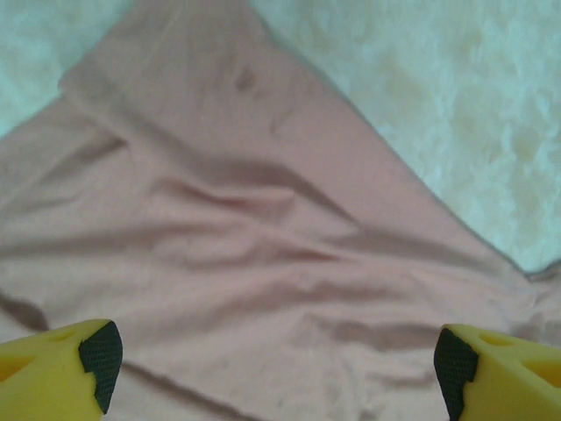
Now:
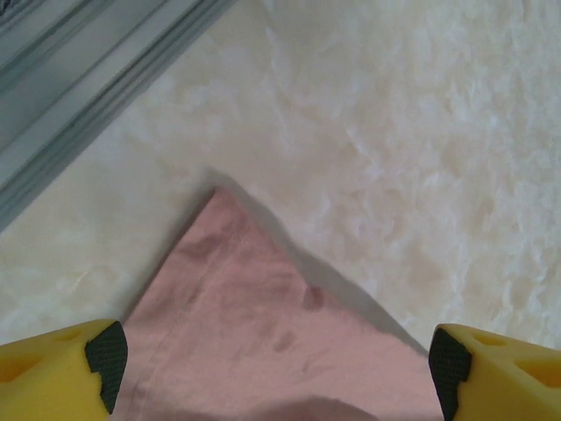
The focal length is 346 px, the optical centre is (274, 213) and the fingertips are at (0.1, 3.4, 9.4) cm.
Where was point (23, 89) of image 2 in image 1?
out of view
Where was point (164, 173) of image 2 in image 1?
out of view
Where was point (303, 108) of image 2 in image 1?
out of view
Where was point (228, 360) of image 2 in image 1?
[196, 90]
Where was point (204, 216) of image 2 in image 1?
out of view
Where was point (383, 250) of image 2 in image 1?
[354, 50]
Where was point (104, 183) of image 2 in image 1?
out of view
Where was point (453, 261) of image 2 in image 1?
[436, 84]
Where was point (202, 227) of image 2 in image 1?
out of view
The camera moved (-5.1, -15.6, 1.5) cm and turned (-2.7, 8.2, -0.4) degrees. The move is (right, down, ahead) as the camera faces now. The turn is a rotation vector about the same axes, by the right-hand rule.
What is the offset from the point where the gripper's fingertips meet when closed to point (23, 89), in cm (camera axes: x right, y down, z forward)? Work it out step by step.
Match in image 1: out of view, so can't triangulate
Depth by eye ≈ 13.7 cm
Right of the camera ≈ -10.1 cm
Down from the camera ≈ -5.0 cm
Offset = (right, down, depth) - fingertips = (-10.1, -5.0, 13.7) - (0.1, 3.4, 9.4) = (-10.2, -8.4, 4.3) cm
Between the fingers? no
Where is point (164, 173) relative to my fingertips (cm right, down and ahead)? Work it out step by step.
Match in image 1: out of view, so can't triangulate
Depth by eye ≈ 16.2 cm
Right of the camera = (x - centre x) × depth / focal length = (164 - 274) × 16.2 / 346 = -5.2 cm
Down from the camera = (y - centre y) × depth / focal length = (173 - 213) × 16.2 / 346 = -1.9 cm
Offset = (right, down, depth) - fingertips = (-5.2, -1.9, 16.2) - (0.1, 3.4, 9.4) = (-5.3, -5.3, 6.8) cm
Between the fingers? no
